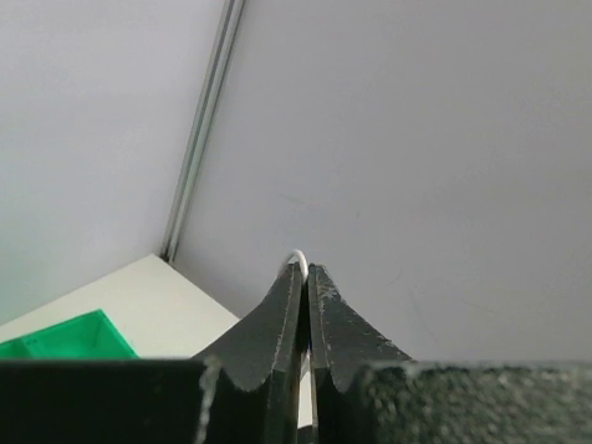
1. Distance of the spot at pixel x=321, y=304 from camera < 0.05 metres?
No.
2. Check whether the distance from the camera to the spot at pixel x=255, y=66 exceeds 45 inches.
No.
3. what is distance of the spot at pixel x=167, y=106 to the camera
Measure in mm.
892 millimetres.
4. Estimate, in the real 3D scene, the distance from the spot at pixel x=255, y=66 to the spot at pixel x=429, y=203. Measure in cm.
40.4 centimetres.
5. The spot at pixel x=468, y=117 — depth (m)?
0.742 metres.
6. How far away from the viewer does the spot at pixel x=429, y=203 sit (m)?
0.814 metres.
